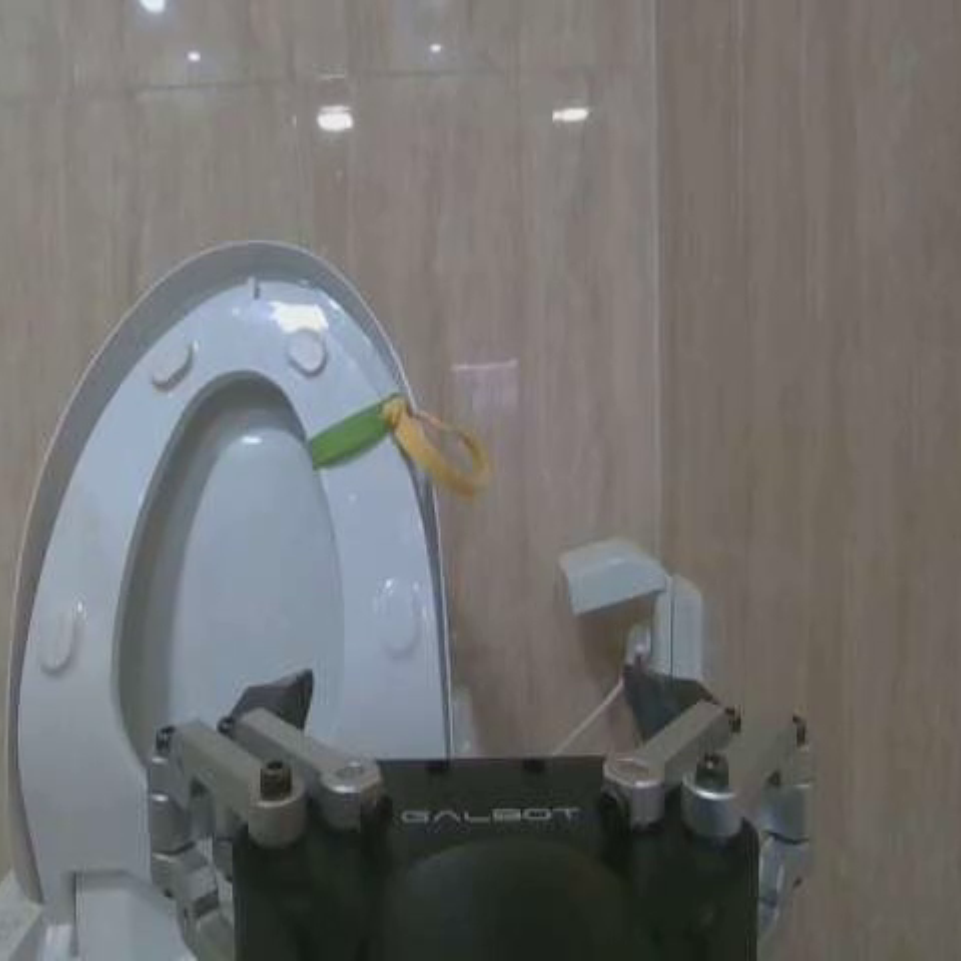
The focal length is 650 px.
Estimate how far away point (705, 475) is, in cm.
73.4
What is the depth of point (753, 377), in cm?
62.4
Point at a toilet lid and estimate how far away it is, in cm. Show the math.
Location: (197, 565)
Edge pixels: (18, 578), (438, 553)
Size in the image = sqrt((438 - 18)^2 + (578 - 553)^2) = 421 px
Actual size ≈ 36.5 cm
Depth = focal length * actual size / size in the image = 650 * 36.5 / 421 = 56.4 cm
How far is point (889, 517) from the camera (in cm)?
43.6
